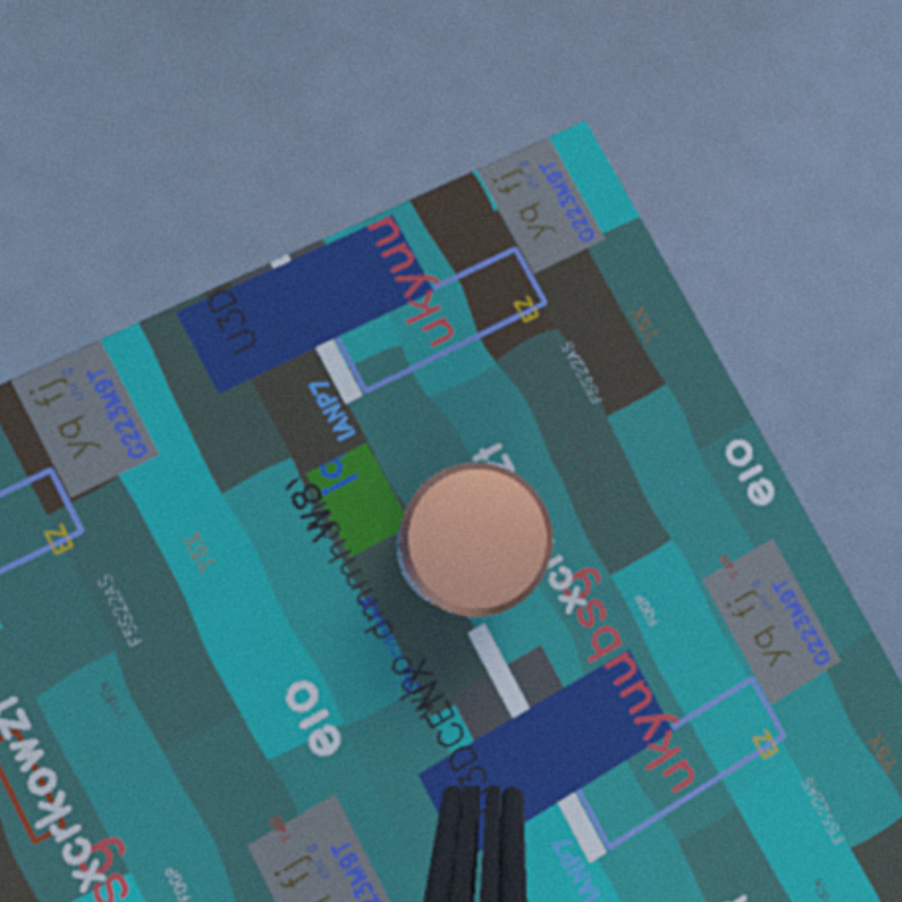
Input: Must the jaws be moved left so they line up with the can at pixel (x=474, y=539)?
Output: Yes.
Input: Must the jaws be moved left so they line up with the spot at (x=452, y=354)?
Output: Yes.
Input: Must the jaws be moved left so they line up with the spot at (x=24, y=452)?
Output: Yes.
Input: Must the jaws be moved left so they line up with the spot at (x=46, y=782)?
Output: Yes.
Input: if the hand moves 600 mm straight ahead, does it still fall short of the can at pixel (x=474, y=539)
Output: No.
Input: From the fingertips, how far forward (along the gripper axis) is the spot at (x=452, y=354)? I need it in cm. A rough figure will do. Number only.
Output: 39
